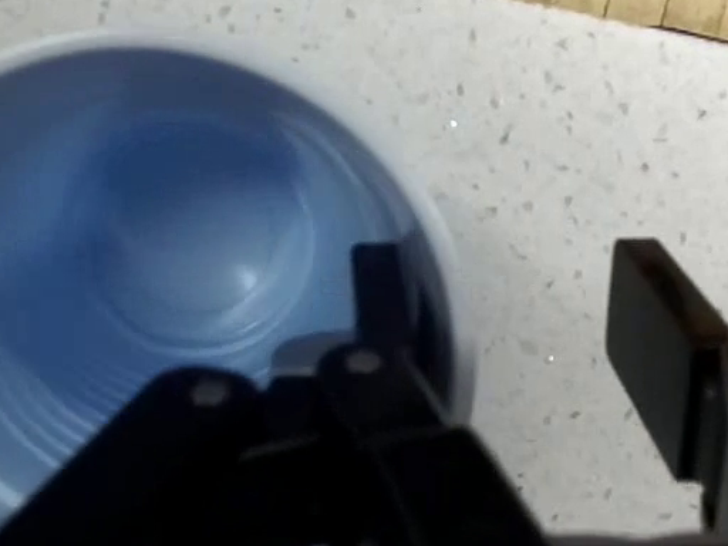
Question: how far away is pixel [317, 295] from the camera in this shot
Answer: 0.248 metres or so.

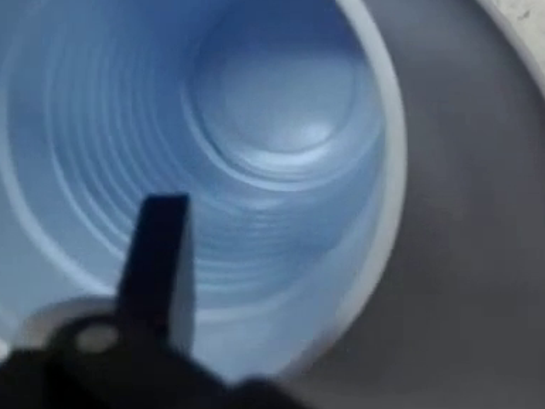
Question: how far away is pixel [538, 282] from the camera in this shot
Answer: 0.280 metres or so.

